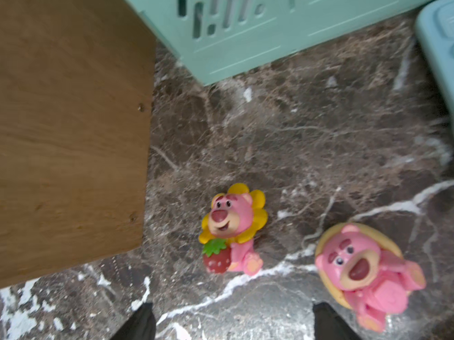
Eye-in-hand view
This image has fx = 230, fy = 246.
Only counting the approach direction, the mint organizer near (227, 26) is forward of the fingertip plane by 11.4 centimetres.
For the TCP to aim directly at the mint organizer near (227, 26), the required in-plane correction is 0.5 centimetres left and 10.9 centimetres up.
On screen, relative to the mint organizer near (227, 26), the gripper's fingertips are lower.
